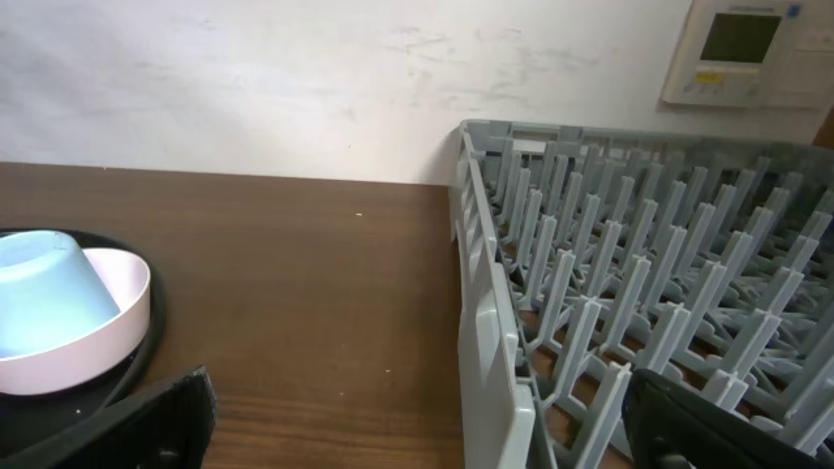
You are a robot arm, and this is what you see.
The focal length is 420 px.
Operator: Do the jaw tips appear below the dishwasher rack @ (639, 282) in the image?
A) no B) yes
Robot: B)
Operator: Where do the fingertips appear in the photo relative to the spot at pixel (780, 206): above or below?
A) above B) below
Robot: B)
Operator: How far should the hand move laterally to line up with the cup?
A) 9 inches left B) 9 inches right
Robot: A)
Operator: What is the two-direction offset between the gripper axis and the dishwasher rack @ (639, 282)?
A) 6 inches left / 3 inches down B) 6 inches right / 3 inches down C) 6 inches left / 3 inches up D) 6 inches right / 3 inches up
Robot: B)
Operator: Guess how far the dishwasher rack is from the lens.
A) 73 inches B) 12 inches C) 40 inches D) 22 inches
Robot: B)
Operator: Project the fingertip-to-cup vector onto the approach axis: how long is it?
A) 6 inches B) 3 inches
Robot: A)
